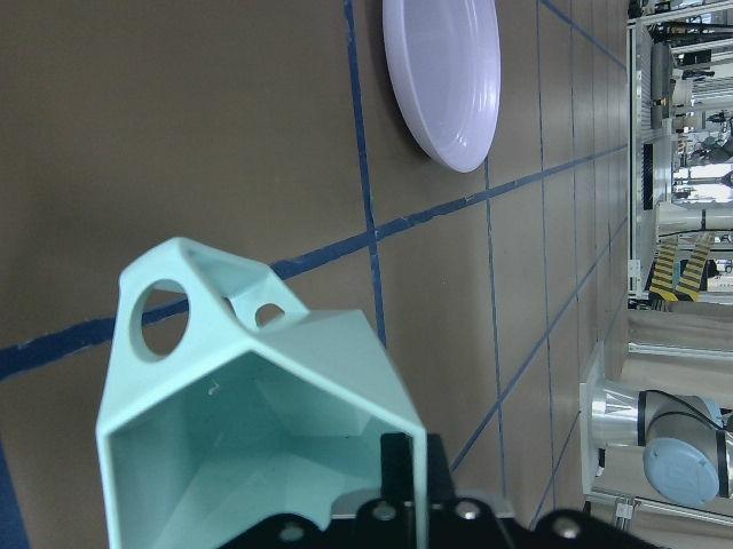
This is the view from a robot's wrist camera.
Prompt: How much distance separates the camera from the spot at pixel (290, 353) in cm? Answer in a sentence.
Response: From the look of it, the spot at pixel (290, 353) is 12.8 cm from the camera.

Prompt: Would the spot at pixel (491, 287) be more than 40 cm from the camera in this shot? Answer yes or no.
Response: Yes

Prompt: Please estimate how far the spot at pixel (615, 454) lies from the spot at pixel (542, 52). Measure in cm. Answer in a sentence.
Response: The actual distance between the spot at pixel (615, 454) and the spot at pixel (542, 52) is close to 86.7 cm.

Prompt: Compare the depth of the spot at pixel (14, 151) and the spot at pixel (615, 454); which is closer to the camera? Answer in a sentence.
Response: Looking at the spot at pixel (14, 151) and the spot at pixel (615, 454), the camera sits closer to the spot at pixel (14, 151).

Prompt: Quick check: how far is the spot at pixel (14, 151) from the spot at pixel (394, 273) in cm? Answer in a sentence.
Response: The real-world distance between the spot at pixel (14, 151) and the spot at pixel (394, 273) is approximately 25.9 cm.

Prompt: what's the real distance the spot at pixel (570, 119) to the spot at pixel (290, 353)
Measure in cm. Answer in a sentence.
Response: The segment joining the spot at pixel (570, 119) and the spot at pixel (290, 353) has a length of 93.4 cm.

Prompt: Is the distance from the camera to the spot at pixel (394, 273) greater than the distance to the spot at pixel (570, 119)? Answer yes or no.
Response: No

